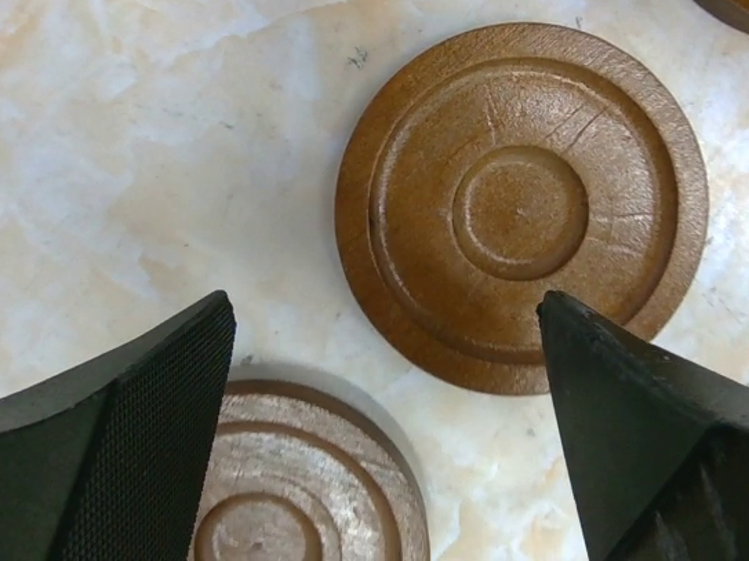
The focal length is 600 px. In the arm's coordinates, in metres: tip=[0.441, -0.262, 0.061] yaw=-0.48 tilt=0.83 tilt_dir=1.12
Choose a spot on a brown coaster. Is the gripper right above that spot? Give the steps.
Brown coaster: pixel (520, 188)
Where the gripper would land: (389, 291)
Offset right in the picture ≈ 0.039 m
Offset up in the picture ≈ 0.031 m
Picture right, in the arm's axes = (cos(yaw), sin(yaw)) = (cos(-0.48), sin(-0.48)) = (0.887, -0.462)
Picture up, in the arm's axes = (-sin(yaw), cos(yaw)) = (0.462, 0.887)
Move = offset right × picture right + offset up × picture up = 0.039 × (0.887, -0.462) + 0.031 × (0.462, 0.887) = (0.049, 0.009) m
Goal = tip + move = (0.441, -0.262) + (0.049, 0.009) = (0.490, -0.253) m
Distance to move = √(0.049² + 0.009²) = 0.050 m
Lined up (within 0.02 m)? 0.050 ≥ 0.02, so no
